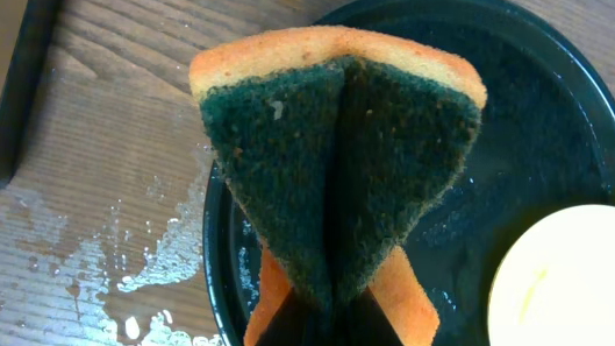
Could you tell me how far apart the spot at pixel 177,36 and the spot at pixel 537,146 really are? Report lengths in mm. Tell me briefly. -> The distance from the spot at pixel 177,36 to the spot at pixel 537,146 is 297 mm.
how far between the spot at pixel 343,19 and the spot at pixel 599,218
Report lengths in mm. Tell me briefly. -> The distance from the spot at pixel 343,19 to the spot at pixel 599,218 is 260 mm.
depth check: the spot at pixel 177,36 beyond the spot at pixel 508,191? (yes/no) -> No
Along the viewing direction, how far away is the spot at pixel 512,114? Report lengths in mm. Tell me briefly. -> Seen from the camera, the spot at pixel 512,114 lies at a depth of 303 mm.
